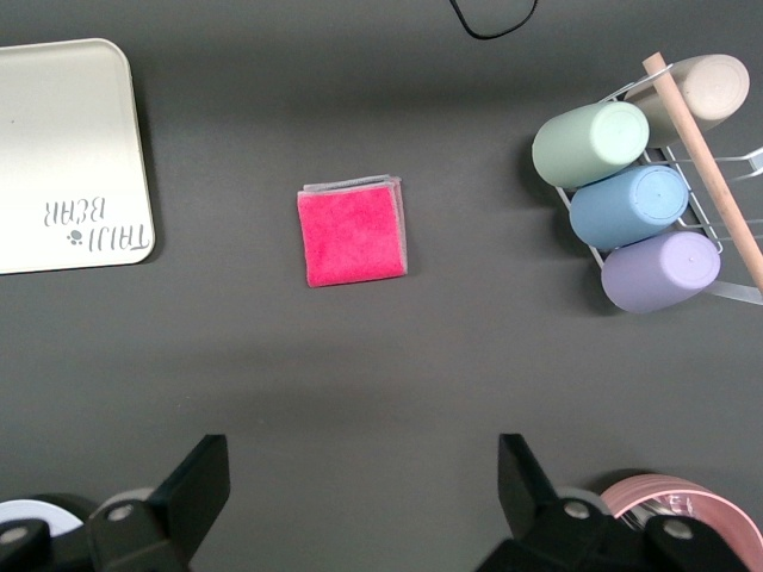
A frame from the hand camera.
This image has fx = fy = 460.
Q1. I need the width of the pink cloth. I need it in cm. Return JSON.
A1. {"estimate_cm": 12.1}

